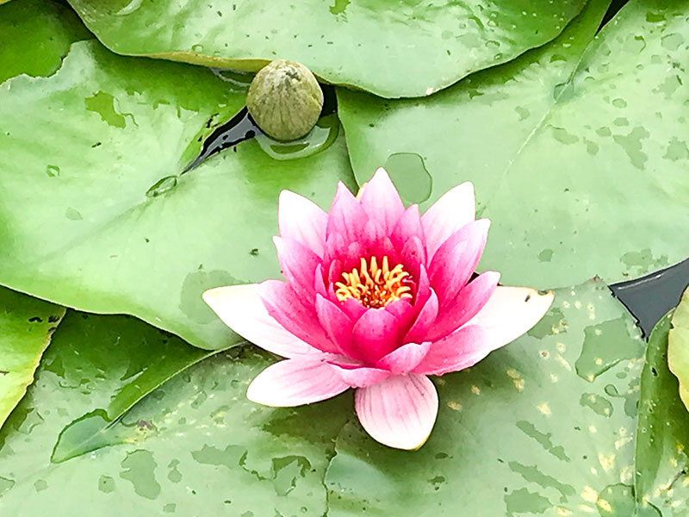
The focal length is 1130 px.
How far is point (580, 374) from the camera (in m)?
0.39
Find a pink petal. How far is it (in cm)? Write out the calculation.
Position in the image: (255, 320)
Edges: (210, 289), (319, 355)
Apparent span = sqrt((319 - 210)^2 + (355 - 289)^2) = 127 px
Real span ≈ 4.5 cm
Distance from the camera = focal length * real span / apparent span = 1130 * 4.5 / 127 = 40.0 cm
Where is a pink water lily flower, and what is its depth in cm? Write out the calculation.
Position in the image: (376, 306)
Edges: (226, 324), (549, 293)
Apparent span = sqrt((549 - 226)^2 + (324 - 293)^2) = 324 px
Real span ≈ 11.0 cm
Distance from the camera = focal length * real span / apparent span = 1130 * 11.0 / 324 = 38.4 cm
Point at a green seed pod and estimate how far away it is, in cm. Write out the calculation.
Position in the image: (285, 100)
Edges: (277, 59), (291, 140)
Apparent span = sqrt((291 - 277)^2 + (140 - 59)^2) = 82 px
Real span ≈ 3.2 cm
Distance from the camera = focal length * real span / apparent span = 1130 * 3.2 / 82 = 44.1 cm
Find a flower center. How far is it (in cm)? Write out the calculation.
Position in the image: (375, 283)
Edges: (335, 286), (409, 282)
Apparent span = sqrt((409 - 335)^2 + (286 - 282)^2) = 74 px
Real span ≈ 2.5 cm
Distance from the camera = focal length * real span / apparent span = 1130 * 2.5 / 74 = 38.2 cm
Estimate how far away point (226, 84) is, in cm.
47.5
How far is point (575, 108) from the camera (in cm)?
44.5
